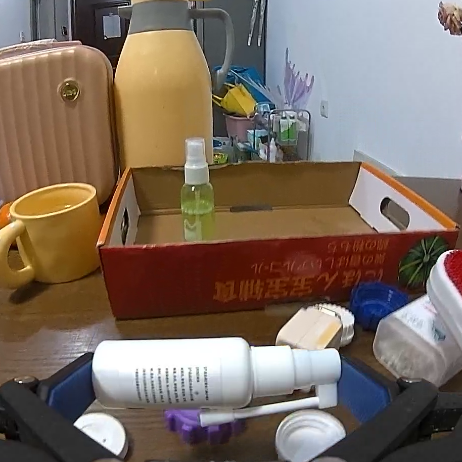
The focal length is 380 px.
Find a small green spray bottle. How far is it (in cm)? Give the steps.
Pixel: (197, 200)
Edge pixels: (181, 189), (213, 189)
Span in pixels = 213 - 181 = 32 px
Actual span ≈ 2.9 cm
Distance from the camera = focal length × actual span / span in pixels = 380 × 2.9 / 32 = 34.4 cm
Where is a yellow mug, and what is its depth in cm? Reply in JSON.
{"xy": [54, 228], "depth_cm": 33.2}
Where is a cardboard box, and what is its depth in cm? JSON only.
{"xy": [315, 258], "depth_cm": 29.9}
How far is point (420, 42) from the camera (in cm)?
96.1
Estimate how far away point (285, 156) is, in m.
2.08
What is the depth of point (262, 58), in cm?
269.8
